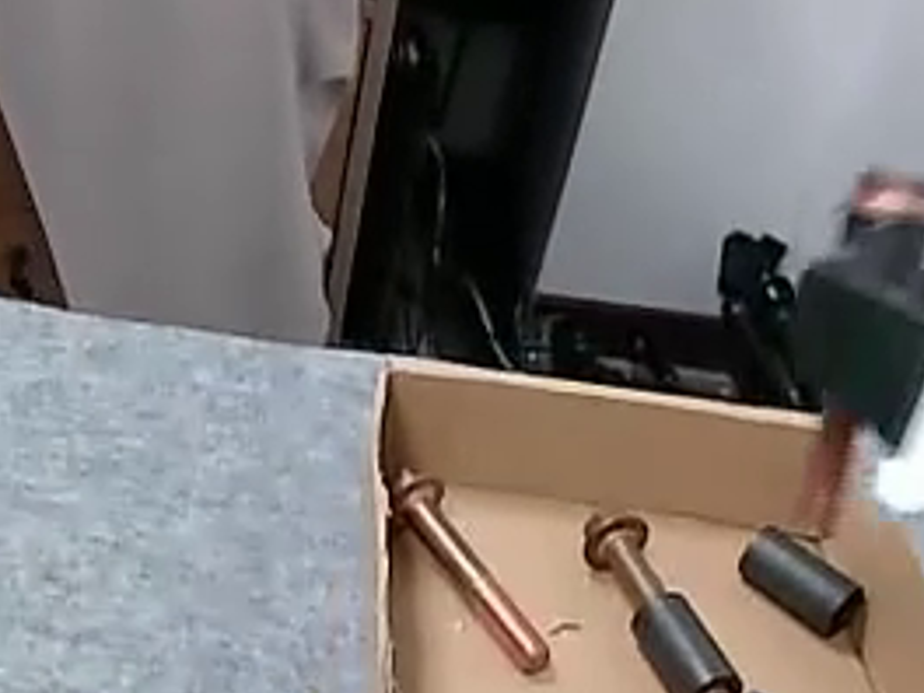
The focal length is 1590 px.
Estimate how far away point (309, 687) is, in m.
0.41
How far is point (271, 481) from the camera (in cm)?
47.4
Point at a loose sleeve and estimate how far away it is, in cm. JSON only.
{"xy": [803, 586], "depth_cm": 43.9}
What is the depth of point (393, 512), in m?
0.46
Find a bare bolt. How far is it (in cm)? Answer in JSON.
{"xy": [467, 572], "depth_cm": 43.7}
